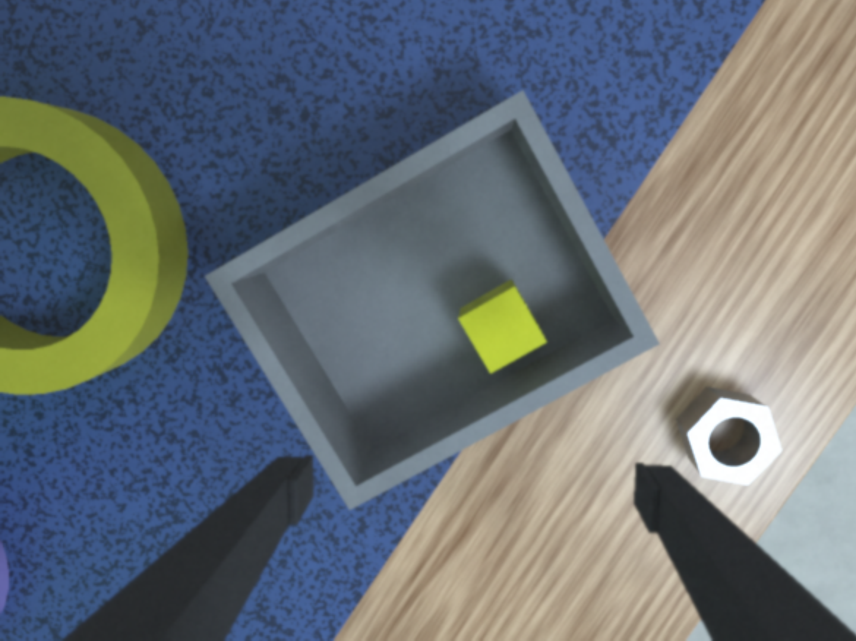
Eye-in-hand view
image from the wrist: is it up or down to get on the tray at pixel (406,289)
up

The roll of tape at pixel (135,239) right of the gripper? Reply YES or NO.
NO

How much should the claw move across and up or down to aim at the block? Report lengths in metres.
0.010 right, 0.026 up

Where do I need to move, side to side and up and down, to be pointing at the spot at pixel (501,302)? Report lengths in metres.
0.010 right, 0.035 up

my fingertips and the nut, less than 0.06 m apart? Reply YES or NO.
NO

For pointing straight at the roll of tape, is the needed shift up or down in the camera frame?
up

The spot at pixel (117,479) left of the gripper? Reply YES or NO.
YES

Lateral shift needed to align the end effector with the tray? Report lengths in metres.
0.028 left

